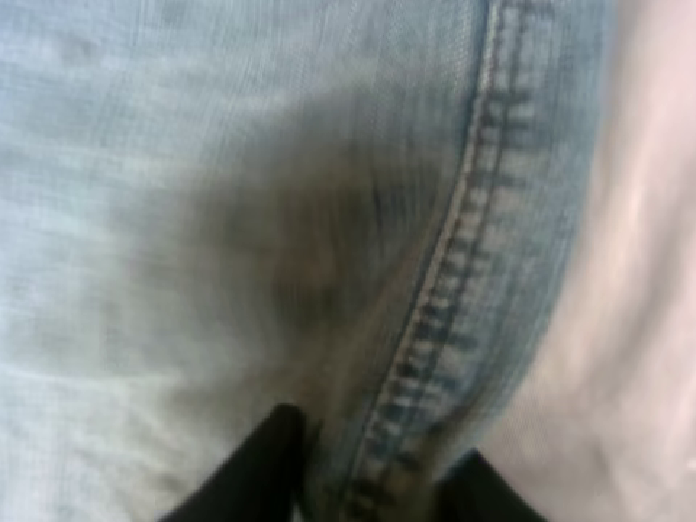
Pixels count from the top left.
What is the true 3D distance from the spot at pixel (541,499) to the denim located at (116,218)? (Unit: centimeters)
12.5 cm
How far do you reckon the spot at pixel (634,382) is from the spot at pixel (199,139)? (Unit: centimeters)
12.3 cm
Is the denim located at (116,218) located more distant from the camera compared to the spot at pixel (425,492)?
yes
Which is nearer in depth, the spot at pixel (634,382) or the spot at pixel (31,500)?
the spot at pixel (634,382)
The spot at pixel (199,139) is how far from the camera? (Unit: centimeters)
12.5 cm
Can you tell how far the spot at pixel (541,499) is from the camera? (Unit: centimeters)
10.3 cm
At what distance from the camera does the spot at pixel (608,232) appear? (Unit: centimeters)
10.8 cm
